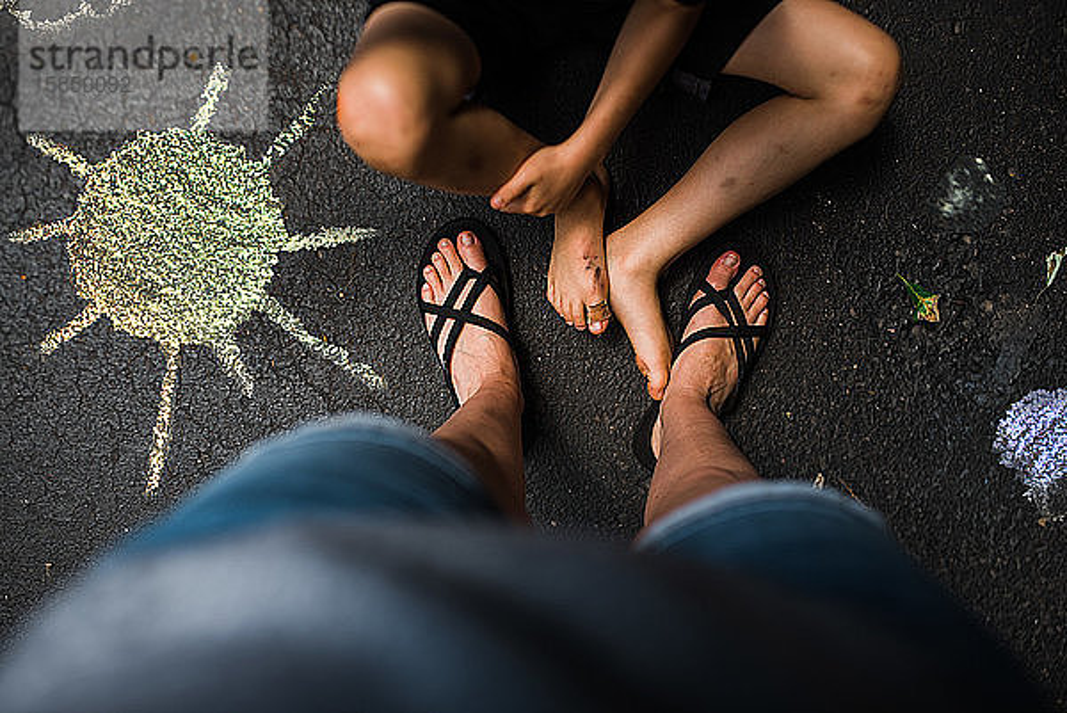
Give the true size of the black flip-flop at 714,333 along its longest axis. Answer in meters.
Approximately 0.23 metres
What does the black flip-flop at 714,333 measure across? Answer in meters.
Approximately 0.08 metres
